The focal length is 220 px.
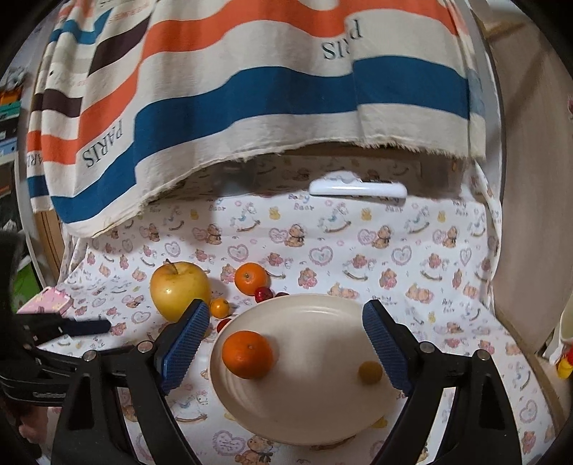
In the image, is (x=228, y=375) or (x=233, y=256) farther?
(x=233, y=256)

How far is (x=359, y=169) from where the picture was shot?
38.7cm

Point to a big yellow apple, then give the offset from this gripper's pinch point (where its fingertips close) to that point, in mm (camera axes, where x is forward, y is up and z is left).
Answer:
(179, 289), offset (114, -23, 133)

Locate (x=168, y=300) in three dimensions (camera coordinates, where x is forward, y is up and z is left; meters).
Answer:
(0.238, -0.073, 0.147)

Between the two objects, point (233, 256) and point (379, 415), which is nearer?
point (379, 415)

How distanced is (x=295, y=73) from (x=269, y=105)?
0.245ft

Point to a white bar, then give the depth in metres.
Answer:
[358,188], 0.280 metres

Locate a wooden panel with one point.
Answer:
[530, 214]

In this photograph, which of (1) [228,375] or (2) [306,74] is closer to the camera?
(1) [228,375]

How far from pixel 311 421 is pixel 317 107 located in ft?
1.253

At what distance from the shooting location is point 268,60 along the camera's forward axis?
193 millimetres

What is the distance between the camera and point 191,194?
396mm

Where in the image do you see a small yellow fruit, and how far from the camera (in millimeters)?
(370, 372), 168 millimeters

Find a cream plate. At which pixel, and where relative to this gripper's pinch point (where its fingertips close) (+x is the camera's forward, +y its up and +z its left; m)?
(308, 425), offset (0.008, -0.120, -0.017)

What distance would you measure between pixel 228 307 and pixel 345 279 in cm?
18.3

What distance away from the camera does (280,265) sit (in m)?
0.348

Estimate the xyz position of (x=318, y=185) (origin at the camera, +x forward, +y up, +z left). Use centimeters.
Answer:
(29.8, 7.8, -4.5)

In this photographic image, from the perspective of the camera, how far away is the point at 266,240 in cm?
33.5

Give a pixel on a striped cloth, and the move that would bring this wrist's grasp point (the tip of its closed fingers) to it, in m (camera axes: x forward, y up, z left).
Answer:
[250, 89], offset (0.078, 0.212, 0.042)

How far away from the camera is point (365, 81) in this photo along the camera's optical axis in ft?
0.654

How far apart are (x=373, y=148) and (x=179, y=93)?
0.373 metres

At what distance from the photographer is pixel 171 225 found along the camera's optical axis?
34.4 cm

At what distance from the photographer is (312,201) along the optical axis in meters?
0.304
